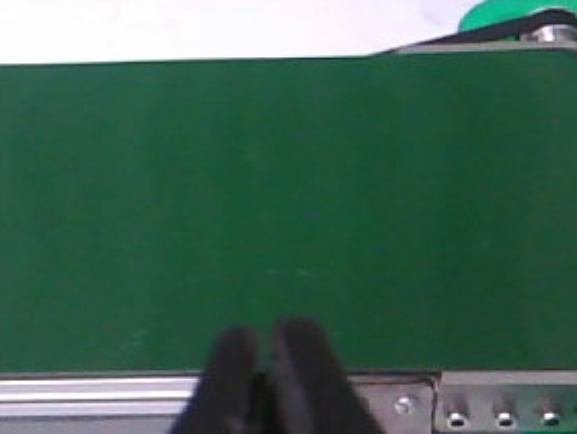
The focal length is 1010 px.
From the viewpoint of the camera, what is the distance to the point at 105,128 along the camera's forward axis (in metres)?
0.39

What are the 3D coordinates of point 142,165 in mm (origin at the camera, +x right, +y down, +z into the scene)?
(-55, -19, 379)

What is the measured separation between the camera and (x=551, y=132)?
0.38 metres

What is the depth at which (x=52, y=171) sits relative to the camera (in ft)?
1.24

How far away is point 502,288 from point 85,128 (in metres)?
0.17

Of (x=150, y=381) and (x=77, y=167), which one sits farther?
(x=77, y=167)

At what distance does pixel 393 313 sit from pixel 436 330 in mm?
15

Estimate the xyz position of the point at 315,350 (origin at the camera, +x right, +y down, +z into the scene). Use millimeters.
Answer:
(3, 14, 106)

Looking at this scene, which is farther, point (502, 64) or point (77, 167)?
point (502, 64)

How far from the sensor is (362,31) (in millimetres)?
531

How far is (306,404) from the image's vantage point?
0.09 meters

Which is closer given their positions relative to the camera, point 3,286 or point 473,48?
point 3,286

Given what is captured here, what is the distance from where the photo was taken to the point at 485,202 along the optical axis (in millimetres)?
363

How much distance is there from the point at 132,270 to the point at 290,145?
79 mm

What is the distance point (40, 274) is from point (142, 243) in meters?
0.04

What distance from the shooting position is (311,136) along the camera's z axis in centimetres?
38.6

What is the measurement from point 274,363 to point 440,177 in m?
0.28

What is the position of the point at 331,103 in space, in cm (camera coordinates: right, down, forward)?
(1.7, -4.4, 39.6)

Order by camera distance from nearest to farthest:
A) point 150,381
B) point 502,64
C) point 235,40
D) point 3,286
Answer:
point 150,381, point 3,286, point 502,64, point 235,40

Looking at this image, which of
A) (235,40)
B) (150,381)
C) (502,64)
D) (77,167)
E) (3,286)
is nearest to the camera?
(150,381)

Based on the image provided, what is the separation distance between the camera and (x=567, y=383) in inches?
12.41

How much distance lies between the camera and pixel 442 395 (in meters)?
0.32

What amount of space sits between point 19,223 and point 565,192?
7.69 inches
